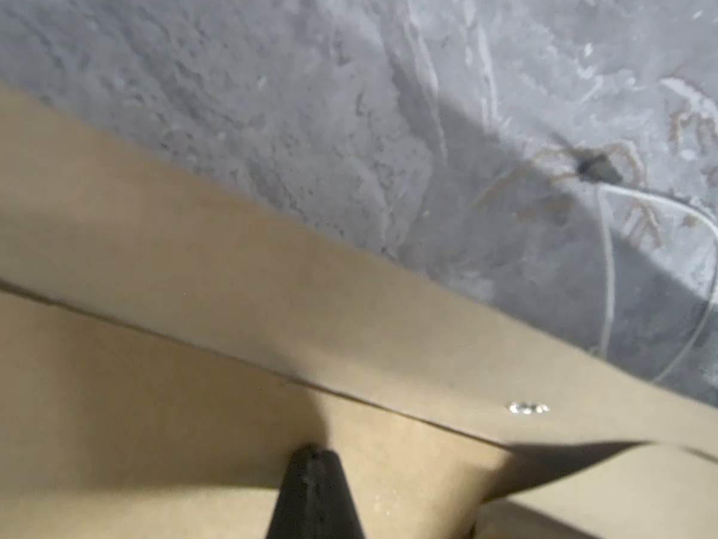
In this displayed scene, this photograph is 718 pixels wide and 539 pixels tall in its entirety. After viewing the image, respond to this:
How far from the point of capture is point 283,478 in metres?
0.086

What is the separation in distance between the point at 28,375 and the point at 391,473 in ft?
0.280

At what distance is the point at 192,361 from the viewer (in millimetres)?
76

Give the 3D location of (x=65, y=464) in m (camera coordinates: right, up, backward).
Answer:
(-0.056, -0.035, -0.073)

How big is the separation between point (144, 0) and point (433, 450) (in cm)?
11.3

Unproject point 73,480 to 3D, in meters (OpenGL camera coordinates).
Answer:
(-0.056, -0.038, -0.074)

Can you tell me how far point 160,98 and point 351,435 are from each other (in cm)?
8.0

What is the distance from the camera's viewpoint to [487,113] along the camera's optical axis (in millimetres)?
85

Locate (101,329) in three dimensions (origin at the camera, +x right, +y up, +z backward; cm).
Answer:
(-4.6, -1.0, -6.7)

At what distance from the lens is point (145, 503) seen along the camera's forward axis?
0.270 feet

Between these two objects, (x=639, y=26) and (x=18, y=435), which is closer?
(x=18, y=435)

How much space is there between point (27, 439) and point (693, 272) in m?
0.174

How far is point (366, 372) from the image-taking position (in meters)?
0.093

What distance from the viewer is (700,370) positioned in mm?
153

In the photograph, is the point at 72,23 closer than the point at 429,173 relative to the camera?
Yes

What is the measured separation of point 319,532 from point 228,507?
0.098 feet

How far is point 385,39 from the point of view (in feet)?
0.235

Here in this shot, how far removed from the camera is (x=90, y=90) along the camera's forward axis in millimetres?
56

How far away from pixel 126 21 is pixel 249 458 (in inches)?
3.23

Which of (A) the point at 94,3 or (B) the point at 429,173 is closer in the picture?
(A) the point at 94,3

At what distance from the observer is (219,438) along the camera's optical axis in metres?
0.084
